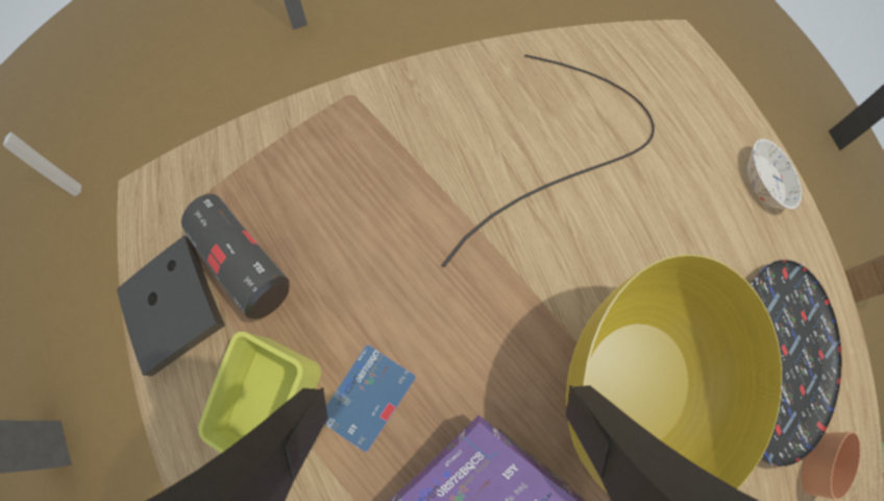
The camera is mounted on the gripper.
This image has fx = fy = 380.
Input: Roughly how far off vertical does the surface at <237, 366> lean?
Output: 0°.
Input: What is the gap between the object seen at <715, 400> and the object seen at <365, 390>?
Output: 13.1 cm.
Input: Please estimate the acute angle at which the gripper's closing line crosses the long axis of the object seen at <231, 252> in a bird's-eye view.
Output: 42°.
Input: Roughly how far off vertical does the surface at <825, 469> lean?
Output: 1°.
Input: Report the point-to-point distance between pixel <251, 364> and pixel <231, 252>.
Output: 10.9 cm.
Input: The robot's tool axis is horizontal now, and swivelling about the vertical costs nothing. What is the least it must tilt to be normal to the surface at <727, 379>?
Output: 28°.
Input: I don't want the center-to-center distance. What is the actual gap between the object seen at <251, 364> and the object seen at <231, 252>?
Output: 1.5 cm.
